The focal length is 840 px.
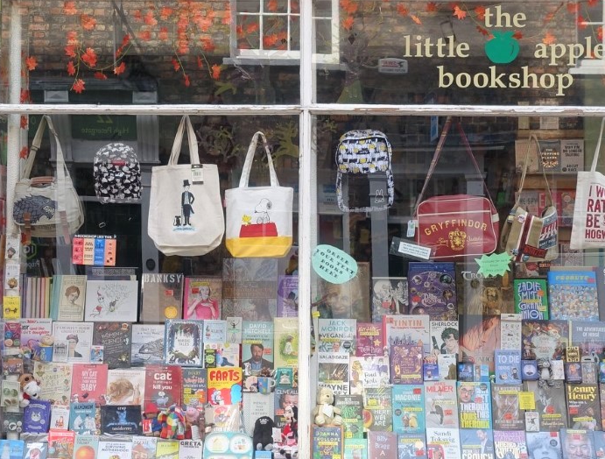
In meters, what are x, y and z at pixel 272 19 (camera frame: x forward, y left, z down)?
(5.57, 0.20, -1.38)

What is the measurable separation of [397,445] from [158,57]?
3.04m

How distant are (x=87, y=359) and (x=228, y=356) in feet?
3.21

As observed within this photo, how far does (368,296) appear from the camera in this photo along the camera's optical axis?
5.75 meters

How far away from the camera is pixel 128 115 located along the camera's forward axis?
5628 millimetres

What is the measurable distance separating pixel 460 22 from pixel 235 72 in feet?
4.93

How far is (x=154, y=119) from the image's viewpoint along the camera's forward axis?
5660 millimetres

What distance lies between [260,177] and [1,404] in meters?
2.29

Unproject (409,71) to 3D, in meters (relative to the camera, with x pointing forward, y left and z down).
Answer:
(5.64, -0.70, -1.04)

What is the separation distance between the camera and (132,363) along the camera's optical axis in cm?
568

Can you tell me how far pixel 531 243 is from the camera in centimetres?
581

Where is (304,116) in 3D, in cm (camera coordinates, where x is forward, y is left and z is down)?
(552, -1, -73)

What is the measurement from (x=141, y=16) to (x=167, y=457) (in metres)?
2.94

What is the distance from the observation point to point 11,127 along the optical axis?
5525 mm

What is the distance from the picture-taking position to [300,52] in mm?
5548

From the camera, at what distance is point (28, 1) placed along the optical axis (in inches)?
217

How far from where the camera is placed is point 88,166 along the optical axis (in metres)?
5.70

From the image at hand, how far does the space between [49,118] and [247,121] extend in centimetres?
134
